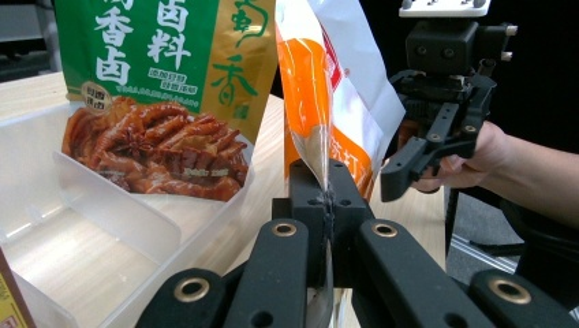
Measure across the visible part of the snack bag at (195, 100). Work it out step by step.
Real span ≈ 15.1 cm
Edges: (71, 100), (265, 100)
Span in pixels = 265 − 71 = 194 px
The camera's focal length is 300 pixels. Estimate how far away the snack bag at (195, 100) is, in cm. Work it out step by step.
Depth = focal length × real span ÷ span in pixels = 300 × 15.1 ÷ 194 = 23.4 cm
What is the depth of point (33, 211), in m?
0.24
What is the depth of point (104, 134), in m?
0.24
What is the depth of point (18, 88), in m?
0.39
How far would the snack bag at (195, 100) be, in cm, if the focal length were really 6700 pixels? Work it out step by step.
Depth = focal length × real span ÷ span in pixels = 6700 × 15.1 ÷ 194 = 521.5 cm
